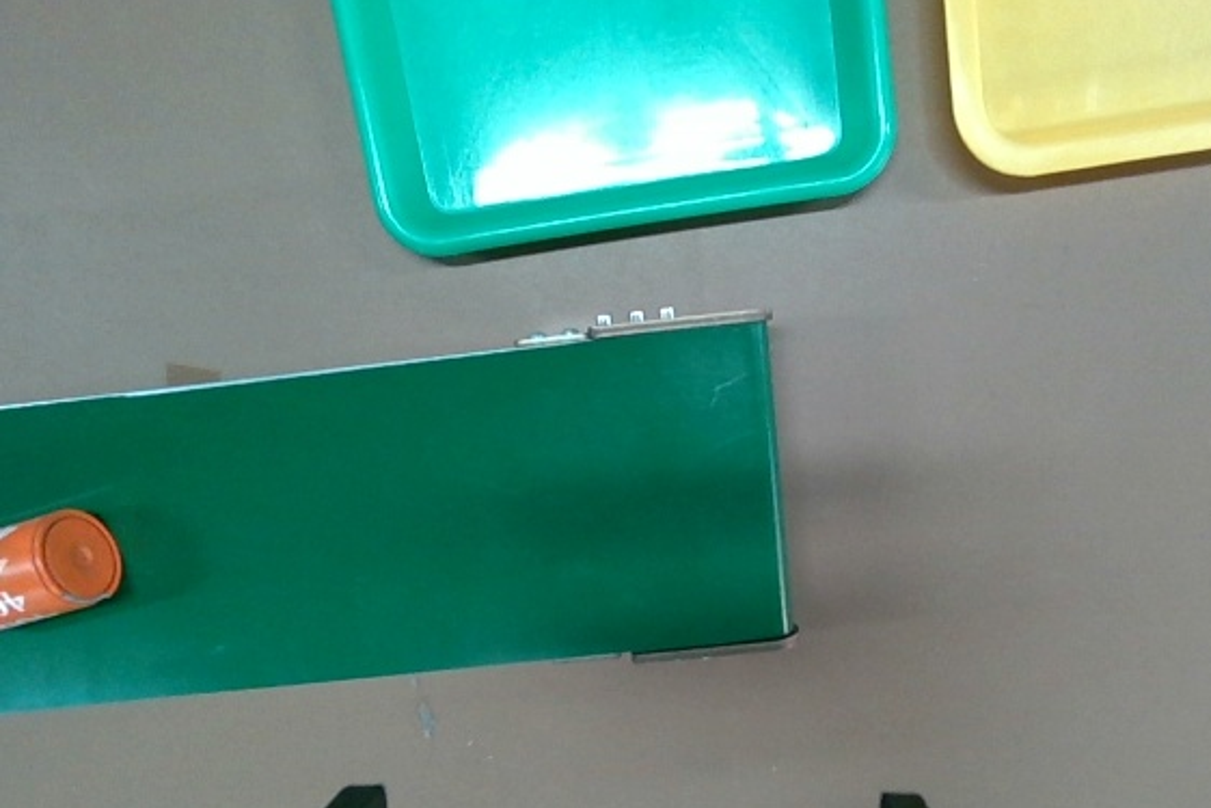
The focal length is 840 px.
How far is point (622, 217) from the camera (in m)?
0.41
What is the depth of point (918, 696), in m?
0.49
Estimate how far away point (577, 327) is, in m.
0.44
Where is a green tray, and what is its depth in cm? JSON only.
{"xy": [525, 115], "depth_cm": 41.5}
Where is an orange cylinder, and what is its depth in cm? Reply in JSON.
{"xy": [59, 558], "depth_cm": 36.8}
